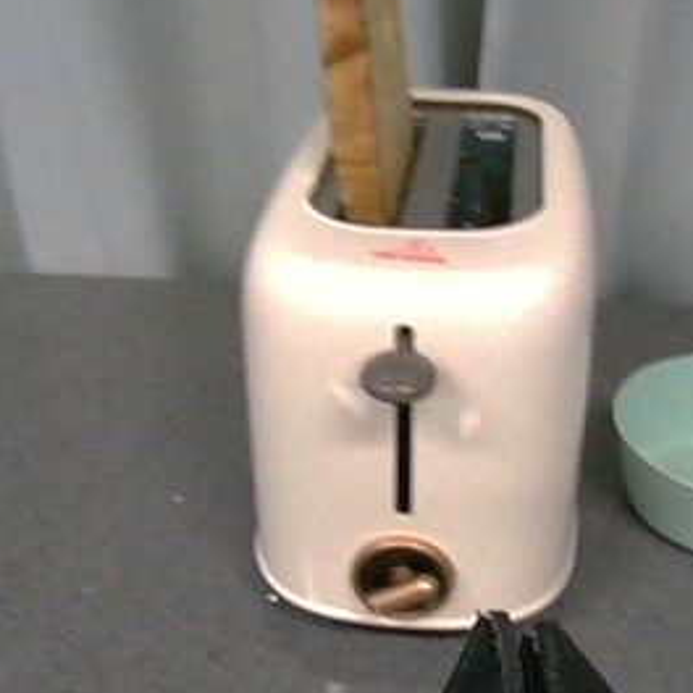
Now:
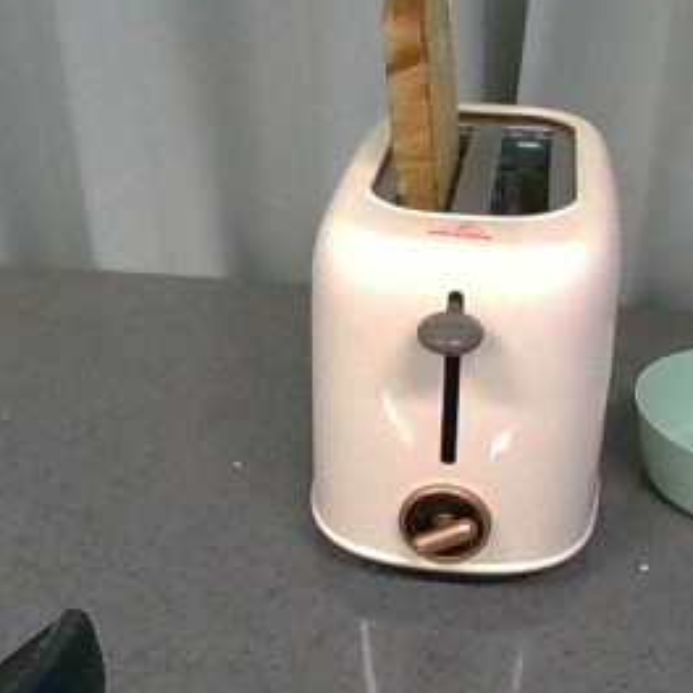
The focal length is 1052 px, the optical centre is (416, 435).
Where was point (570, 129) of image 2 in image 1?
[537, 118]
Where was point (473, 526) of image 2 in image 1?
[434, 582]
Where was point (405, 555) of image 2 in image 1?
[359, 611]
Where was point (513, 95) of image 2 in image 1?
[473, 74]
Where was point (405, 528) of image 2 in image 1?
[358, 584]
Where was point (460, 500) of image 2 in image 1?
[419, 553]
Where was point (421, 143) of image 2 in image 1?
[364, 145]
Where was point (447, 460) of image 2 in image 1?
[402, 510]
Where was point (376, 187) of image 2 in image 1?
[315, 199]
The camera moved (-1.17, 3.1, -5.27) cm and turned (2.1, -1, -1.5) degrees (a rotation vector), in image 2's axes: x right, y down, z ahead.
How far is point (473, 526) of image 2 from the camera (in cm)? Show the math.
Match in image 1: (434, 582)
Lens distortion: small
With the camera's turn undone = (434, 582) rotated by (-2.1, 1, 1.5) degrees = (448, 622)
Shift in y = 622 - 526 = 96 px
Pixels from centre = 622 - 435 = 187 px
Depth = (focal length · move down - pixels from centre · move ahead) / shift = (1052 · 3.1 - 187 · (-5.27)) / 96 = (3261.2 - (-985.49)) / 96 = 4246.69 / 96 = 44.2 cm
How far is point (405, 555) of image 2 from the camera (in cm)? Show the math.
Match in image 1: (359, 611)
Lens distortion: small
With the camera's turn undone = (359, 611) rotated by (-2.1, 1, 1.5) degrees = (372, 649)
Shift in y = 649 - 555 = 94 px
Pixels from centre = 649 - 435 = 214 px
Depth = (focal length · move down - pixels from centre · move ahead) / shift = (1052 · 3.1 - 214 · (-5.27)) / 94 = (3261.2 - (-1127.78)) / 94 = 4388.98 / 94 = 46.7 cm
